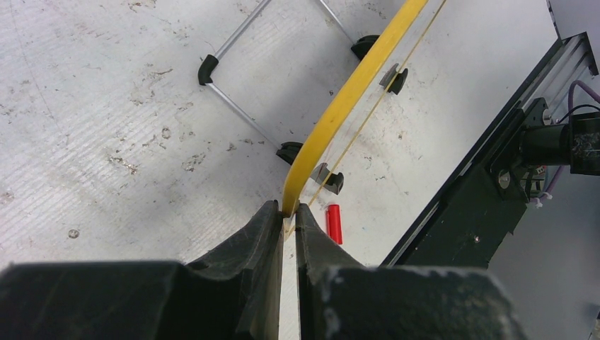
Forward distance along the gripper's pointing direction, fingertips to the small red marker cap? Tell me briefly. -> Estimated 82 mm.
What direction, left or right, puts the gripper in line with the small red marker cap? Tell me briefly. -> Right, that's it.
